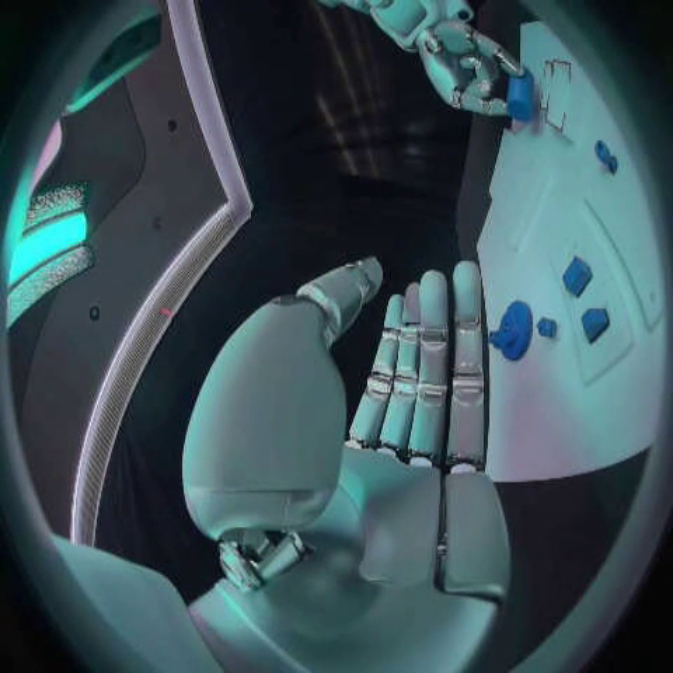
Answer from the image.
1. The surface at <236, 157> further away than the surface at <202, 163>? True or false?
true
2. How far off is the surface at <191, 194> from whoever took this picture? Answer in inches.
It's roughly 40.6 in from the lens.
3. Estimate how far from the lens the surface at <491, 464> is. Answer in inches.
Its depth is about 7.0 in.
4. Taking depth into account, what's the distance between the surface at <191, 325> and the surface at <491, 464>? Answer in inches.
About 56.7 in.
